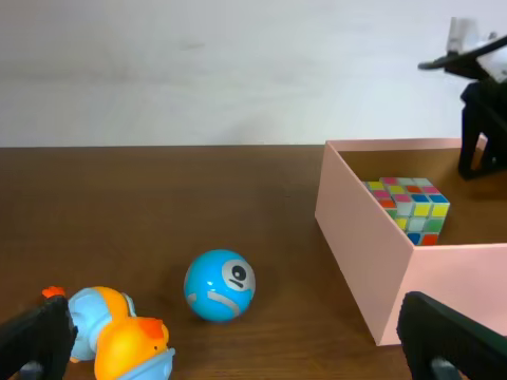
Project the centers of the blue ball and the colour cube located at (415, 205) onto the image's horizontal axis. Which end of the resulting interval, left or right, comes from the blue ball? Left.
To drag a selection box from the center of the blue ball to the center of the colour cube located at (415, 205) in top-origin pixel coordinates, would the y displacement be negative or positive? Negative.
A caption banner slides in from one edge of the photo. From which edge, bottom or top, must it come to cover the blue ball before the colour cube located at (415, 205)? Bottom.
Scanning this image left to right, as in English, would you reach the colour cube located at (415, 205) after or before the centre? After.
